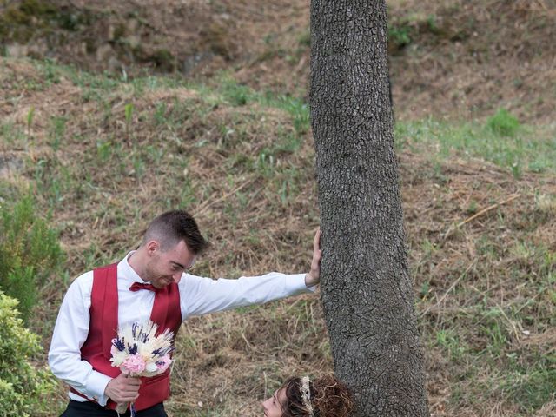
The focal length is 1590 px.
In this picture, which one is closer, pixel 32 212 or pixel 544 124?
pixel 32 212

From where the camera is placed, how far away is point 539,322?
446 inches

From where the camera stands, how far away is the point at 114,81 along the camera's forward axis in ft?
64.4

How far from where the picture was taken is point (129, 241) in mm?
14187

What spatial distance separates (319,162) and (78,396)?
1.72 m

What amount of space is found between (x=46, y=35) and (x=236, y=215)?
8.11 m

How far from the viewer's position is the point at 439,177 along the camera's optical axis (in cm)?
1423

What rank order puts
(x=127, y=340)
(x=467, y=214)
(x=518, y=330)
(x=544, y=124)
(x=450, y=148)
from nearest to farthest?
(x=127, y=340), (x=518, y=330), (x=467, y=214), (x=450, y=148), (x=544, y=124)

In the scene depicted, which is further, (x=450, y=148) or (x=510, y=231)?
(x=450, y=148)

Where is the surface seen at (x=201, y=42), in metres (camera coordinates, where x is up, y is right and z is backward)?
(2.54, -1.16, -24.30)

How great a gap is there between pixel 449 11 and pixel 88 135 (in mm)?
10529

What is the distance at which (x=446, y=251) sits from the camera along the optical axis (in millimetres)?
12734

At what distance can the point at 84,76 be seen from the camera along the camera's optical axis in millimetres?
20078

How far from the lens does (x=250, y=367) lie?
1158 cm

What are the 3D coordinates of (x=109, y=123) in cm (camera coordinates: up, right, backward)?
(90, -179, -1700)

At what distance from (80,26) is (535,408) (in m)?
13.2

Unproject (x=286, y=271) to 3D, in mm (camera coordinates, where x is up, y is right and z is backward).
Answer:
(-518, 68, -13086)

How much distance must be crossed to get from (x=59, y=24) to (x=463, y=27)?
275 inches

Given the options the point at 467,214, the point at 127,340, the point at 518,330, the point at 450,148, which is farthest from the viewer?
the point at 450,148

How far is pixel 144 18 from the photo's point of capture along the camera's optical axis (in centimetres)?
2356

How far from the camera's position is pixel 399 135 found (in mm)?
16187

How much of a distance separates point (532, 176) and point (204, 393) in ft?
14.1

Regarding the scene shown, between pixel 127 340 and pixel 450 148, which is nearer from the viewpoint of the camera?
pixel 127 340
